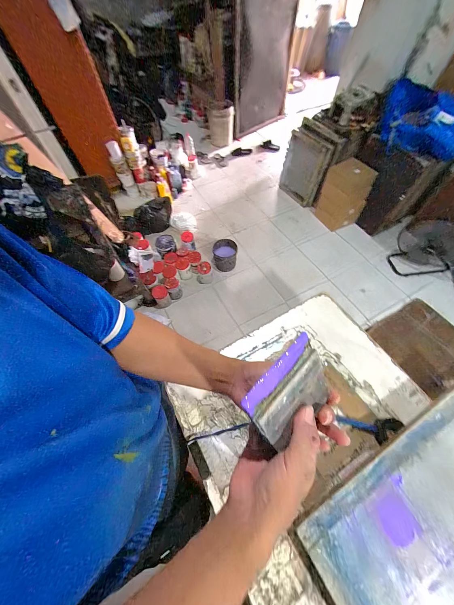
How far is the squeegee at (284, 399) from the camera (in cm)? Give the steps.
Opposite edges: (321, 359), (258, 429)
Real span ≈ 10.9 cm
Span in the image = √((321 − 258)² + (429 − 359)²) = 94 px
Focal length ≈ 230 px
Depth = focal length × real span / span in the image = 230 × 10.9 / 94 = 26.7 cm
